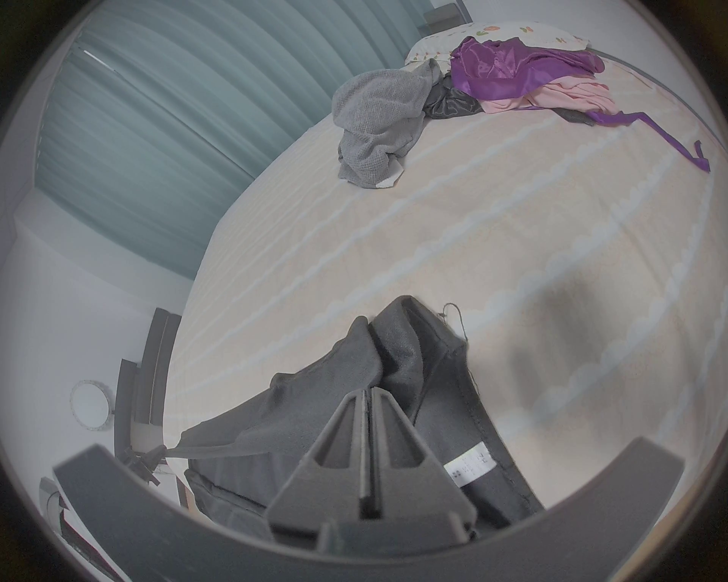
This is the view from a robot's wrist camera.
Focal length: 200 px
Tell me the distance from the camera to the surface at <317, 182>. Tell me briefly.
38.6 cm or so.
How far into the scene is the surface at <383, 235>, counting from the camera? Tell me briefly.
21.6 cm or so.
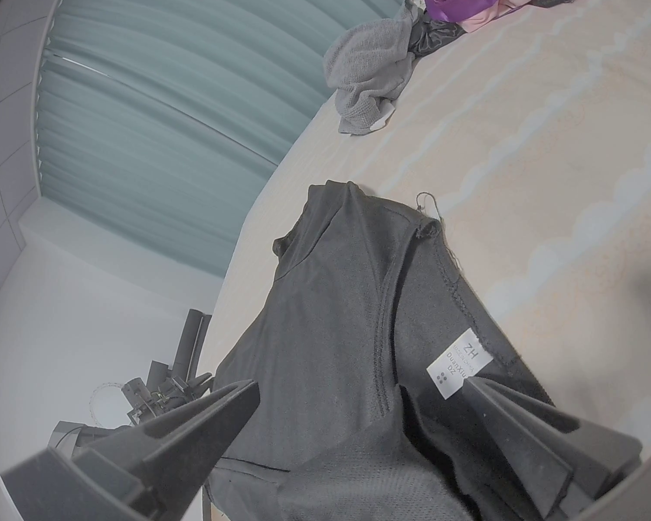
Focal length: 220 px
Tell me the distance from the camera to the surface at <279, 289>. Tell me briefly.
31.5 cm or so.
How far into the scene is the surface at <347, 71>, counting from the camera? Tell me briefly.
28.0 cm or so.
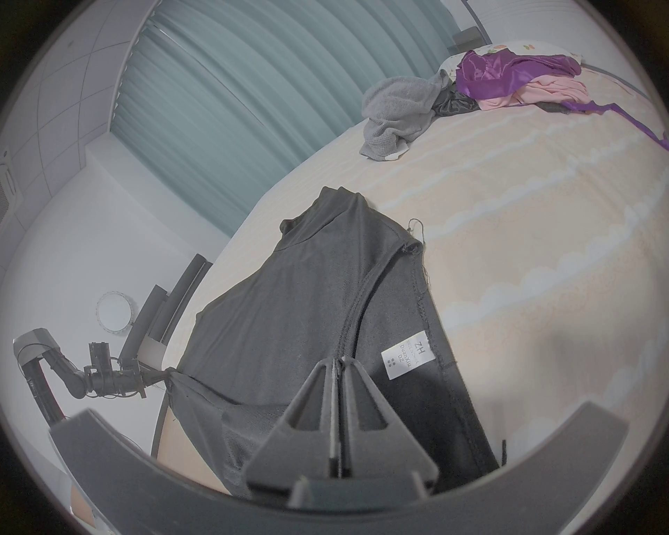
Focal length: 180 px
Tell me the distance from the camera to the surface at <391, 245>. Tell me briefly.
15.7 cm or so.
How far into the scene is the surface at <215, 149>, counting from the camera? Tell me briefly.
139.1 cm or so.
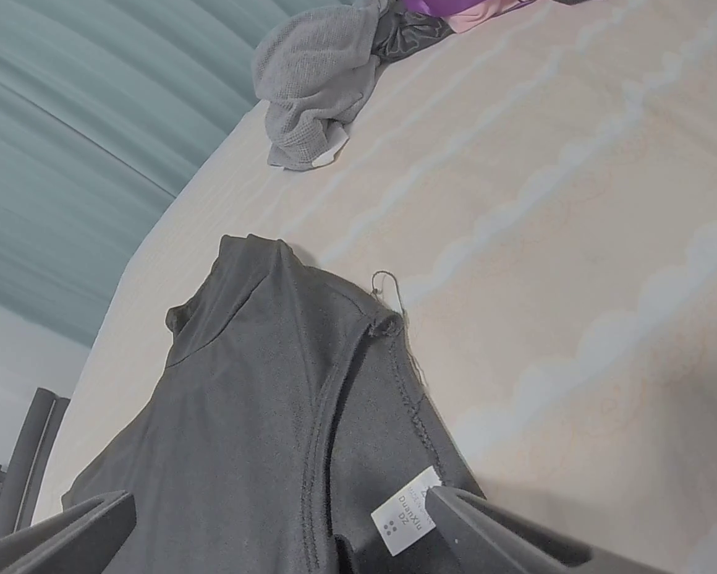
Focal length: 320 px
Tell me the distance from the camera to the surface at <402, 355>. Tell me briefly.
14.8 cm or so.
How far into the scene is the surface at <360, 237>, counting from the camera? Tell me briefly.
22.0 cm or so.
